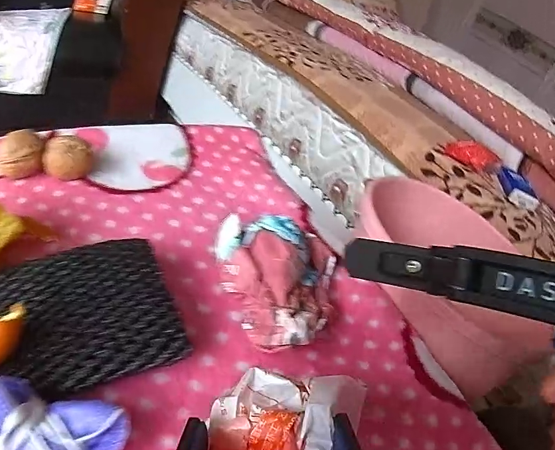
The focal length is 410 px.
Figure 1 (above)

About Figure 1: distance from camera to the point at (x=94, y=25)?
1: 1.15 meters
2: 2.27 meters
1: 1.15 meters

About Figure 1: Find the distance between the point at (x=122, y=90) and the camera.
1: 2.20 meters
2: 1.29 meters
2: 1.29 meters

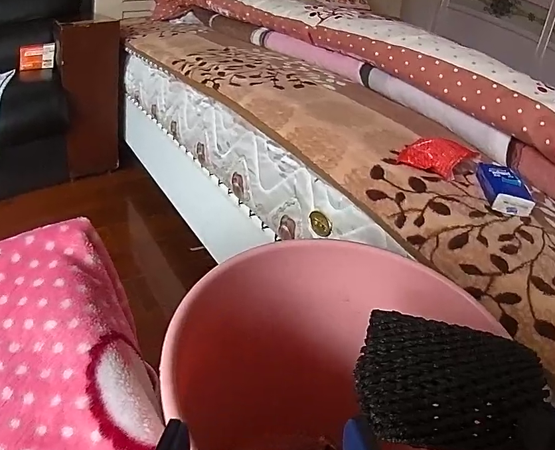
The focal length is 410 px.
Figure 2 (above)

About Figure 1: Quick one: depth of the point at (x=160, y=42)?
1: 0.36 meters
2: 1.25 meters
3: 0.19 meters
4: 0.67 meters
2: 1.25 meters

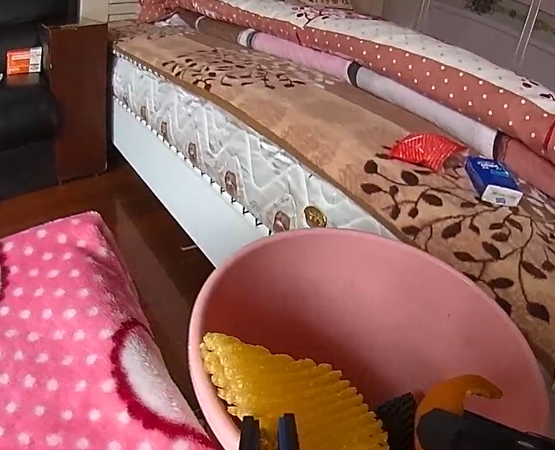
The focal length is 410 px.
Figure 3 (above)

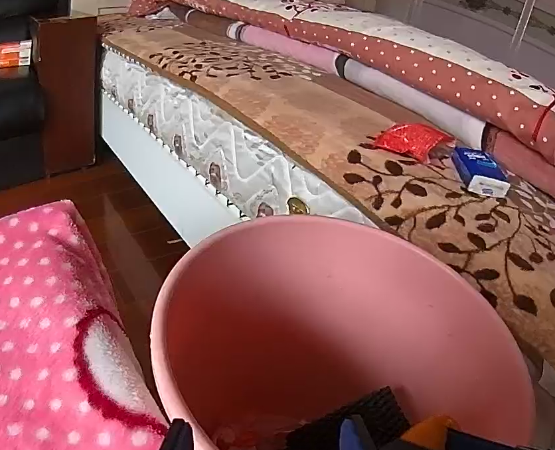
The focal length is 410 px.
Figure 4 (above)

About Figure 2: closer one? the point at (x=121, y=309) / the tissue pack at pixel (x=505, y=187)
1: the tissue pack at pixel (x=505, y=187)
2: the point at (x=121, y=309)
2: the point at (x=121, y=309)

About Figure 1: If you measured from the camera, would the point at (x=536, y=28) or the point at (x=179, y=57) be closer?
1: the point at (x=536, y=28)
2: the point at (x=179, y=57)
2: the point at (x=179, y=57)

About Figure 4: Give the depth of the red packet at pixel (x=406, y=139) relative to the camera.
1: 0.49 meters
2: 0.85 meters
1: 0.49 meters

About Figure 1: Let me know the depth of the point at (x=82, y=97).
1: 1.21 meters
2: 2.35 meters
1: 1.21 meters

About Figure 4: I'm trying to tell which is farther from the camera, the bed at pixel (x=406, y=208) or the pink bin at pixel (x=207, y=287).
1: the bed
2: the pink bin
1: the bed

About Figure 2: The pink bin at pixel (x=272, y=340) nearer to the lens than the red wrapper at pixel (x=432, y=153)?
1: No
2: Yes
2: Yes

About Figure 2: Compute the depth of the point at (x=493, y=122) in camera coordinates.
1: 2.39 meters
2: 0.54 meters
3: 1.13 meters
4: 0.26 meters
2: 0.54 meters

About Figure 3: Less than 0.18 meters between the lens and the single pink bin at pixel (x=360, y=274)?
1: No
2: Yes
1: No

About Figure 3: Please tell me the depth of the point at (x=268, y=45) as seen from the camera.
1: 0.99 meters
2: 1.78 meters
1: 0.99 meters

